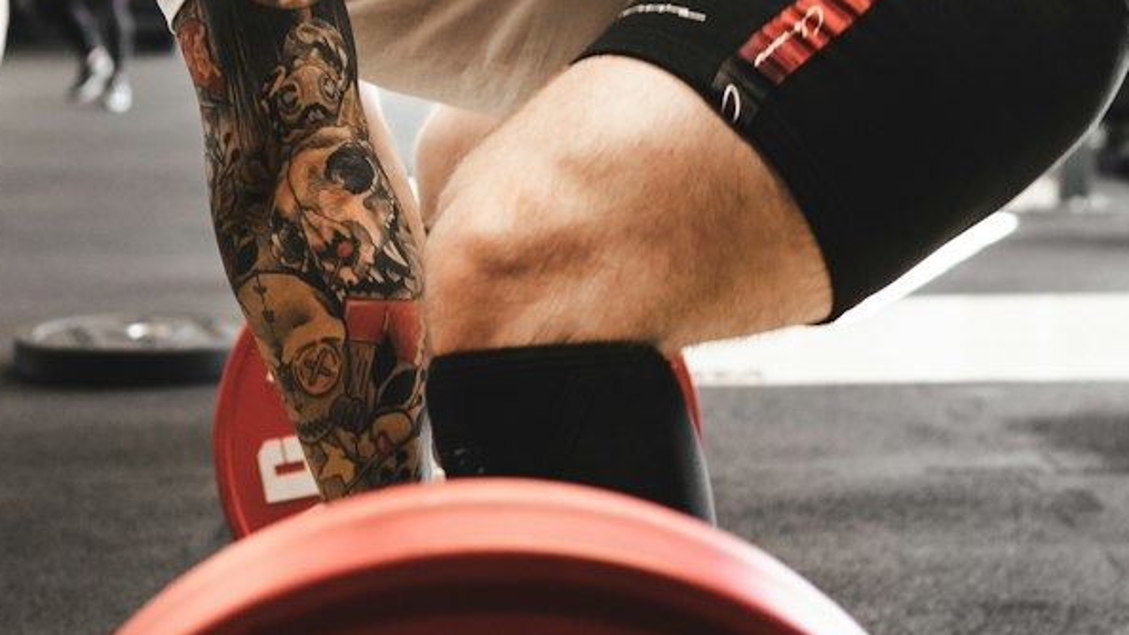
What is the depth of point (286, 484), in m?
1.759
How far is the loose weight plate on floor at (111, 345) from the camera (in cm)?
335.0
